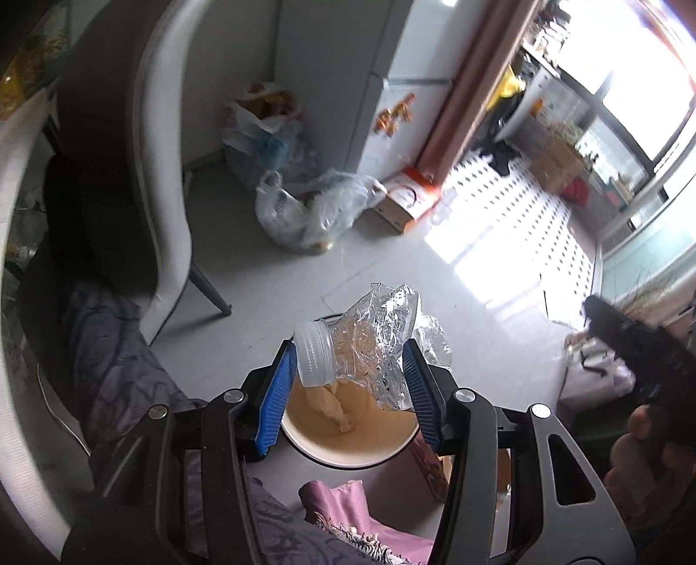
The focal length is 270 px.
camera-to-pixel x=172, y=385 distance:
28.8 cm
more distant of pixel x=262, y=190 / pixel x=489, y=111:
pixel x=489, y=111
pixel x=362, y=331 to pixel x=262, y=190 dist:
73.9 cm
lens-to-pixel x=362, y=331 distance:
12.1 cm
